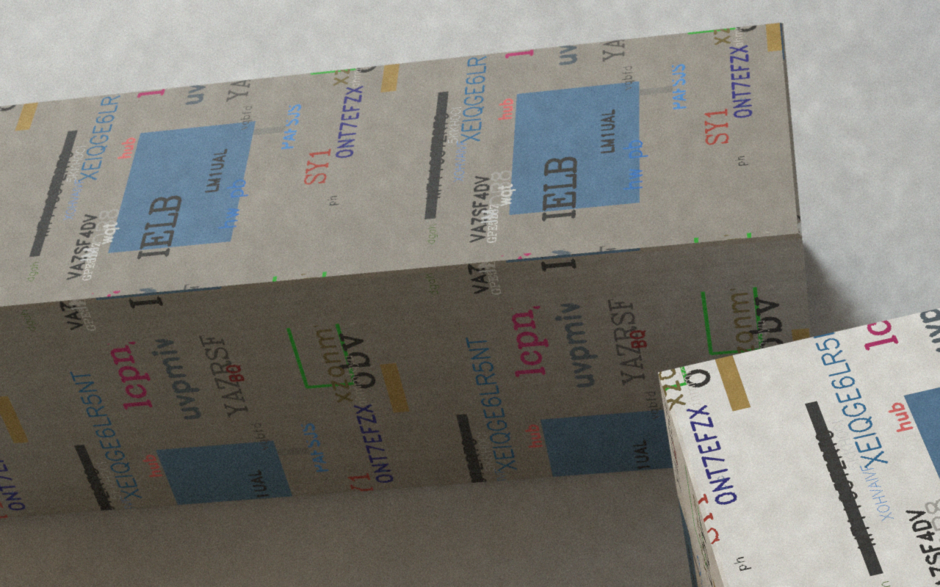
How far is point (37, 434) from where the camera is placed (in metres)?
0.511

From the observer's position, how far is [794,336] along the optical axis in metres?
0.475

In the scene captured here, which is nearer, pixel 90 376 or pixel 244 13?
pixel 90 376

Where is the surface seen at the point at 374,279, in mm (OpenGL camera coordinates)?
(-21, 3, -470)

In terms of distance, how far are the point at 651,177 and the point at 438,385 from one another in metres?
0.070

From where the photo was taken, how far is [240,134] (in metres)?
0.516

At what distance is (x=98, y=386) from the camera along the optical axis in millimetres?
499

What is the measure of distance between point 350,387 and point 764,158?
110mm

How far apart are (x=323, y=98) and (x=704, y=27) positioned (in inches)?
6.32

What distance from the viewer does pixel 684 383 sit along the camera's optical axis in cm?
41.8

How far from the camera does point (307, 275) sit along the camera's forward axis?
47.3 centimetres

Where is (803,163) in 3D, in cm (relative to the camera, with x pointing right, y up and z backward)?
(9.2, 3.6, -58.2)

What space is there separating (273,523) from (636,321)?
10.8 cm

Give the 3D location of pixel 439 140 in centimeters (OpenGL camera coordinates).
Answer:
(-0.7, 3.6, -50.0)

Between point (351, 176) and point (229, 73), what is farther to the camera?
point (229, 73)

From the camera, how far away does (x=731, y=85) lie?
1.629 feet

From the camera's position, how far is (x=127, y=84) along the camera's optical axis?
2.186ft

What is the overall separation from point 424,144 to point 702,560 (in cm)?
13.3

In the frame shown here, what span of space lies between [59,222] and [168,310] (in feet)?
0.138

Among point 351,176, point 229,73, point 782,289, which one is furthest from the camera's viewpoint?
point 229,73

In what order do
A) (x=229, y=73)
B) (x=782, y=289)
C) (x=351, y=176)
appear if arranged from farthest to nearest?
1. (x=229, y=73)
2. (x=351, y=176)
3. (x=782, y=289)

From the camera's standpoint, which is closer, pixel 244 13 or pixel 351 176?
pixel 351 176

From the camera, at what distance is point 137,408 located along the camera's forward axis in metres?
0.503
